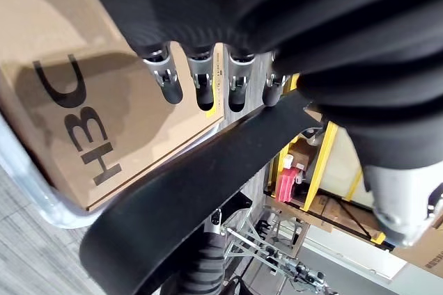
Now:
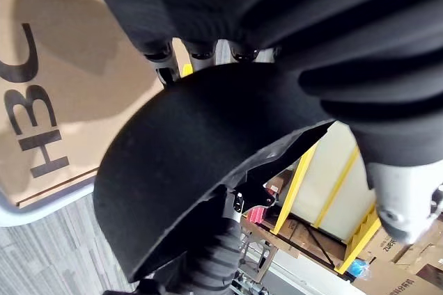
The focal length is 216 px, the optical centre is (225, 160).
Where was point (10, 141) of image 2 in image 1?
[74, 157]
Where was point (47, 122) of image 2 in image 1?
[100, 137]
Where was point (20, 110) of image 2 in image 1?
[78, 131]
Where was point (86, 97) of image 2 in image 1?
[127, 110]
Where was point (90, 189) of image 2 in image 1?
hidden
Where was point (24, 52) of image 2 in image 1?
[73, 79]
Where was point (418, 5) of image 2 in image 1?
on the gripper
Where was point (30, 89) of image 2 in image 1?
[83, 111]
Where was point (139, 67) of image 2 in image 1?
hidden
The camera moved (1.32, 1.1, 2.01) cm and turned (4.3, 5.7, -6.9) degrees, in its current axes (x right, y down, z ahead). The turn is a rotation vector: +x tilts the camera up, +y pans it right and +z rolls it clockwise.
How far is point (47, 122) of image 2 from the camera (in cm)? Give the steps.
Same point in image 1: (100, 137)
Lens distortion: small
With the camera's turn undone = (100, 137) rotated by (-4.3, -5.7, 6.9) degrees = (74, 135)
Disparity in x = 74 - 47 = 27 px
Pixels from centre = 74 - 225 = -151 px
Depth = (focal length · move right - pixels from centre · move ahead) / disparity = (216 · 1.32 - (-151) · 2.01) / 27 = (285.12 - (-303.51)) / 27 = 588.63 / 27 = 21.8 cm
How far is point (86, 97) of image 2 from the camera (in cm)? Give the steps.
Same point in image 1: (127, 110)
Lens distortion: small
With the camera's turn undone = (127, 110) rotated by (-4.3, -5.7, 6.9) degrees = (108, 112)
Disparity in x = 108 - 86 = 22 px
Pixels from centre = 108 - 225 = -117 px
Depth = (focal length · move right - pixels from centre · move ahead) / disparity = (216 · 1.32 - (-117) · 2.01) / 22 = (285.12 - (-235.17)) / 22 = 520.29 / 22 = 23.6 cm
